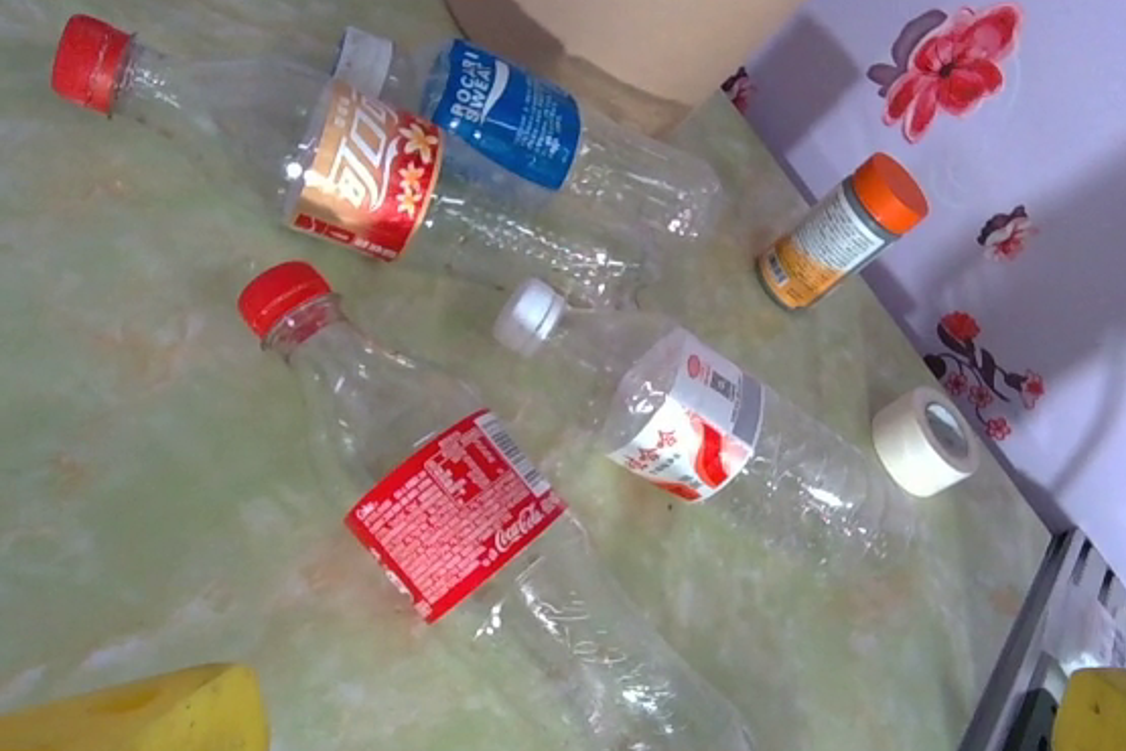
Ignore everything else; how wide is the orange-capped vial?
a. 2.5 cm b. 4.8 cm

b

Figure out the length of the orange-capped vial.
a. 34.5 cm b. 11.5 cm c. 23.9 cm d. 16.6 cm

b

Find the distance between the orange-capped vial and the camera.
a. 48.6 cm b. 18.0 cm c. 29.5 cm d. 10.9 cm

a

How far is the tape roll from where the picture was taken?
a. 50.7 cm b. 201.5 cm c. 101.1 cm

a

